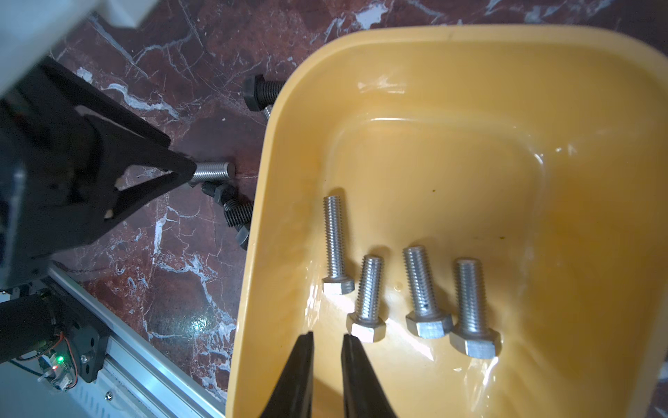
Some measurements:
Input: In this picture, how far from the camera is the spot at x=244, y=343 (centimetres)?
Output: Roughly 13.5 cm.
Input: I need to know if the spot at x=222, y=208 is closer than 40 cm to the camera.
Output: yes
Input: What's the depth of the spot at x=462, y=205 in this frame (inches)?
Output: It's roughly 5.9 in from the lens.
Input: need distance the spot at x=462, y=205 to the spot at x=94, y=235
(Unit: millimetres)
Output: Around 217 mm, point to point.
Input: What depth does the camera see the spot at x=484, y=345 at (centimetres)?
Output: Roughly 12.9 cm from the viewpoint.
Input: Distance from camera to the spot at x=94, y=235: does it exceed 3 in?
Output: yes
